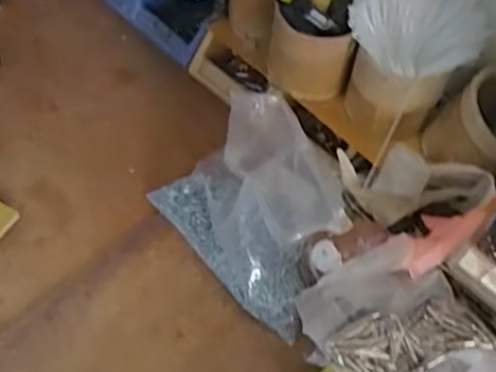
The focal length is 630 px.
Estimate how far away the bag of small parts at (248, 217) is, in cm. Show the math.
Edge pixels: (164, 186), (298, 339)
Real size ≈ 20.9 cm
Apparent size = √((298 - 164)² + (339 - 186)²) = 203 px
Depth = focal length × real size / apparent size = 630 × 20.9 / 203 = 64.9 cm
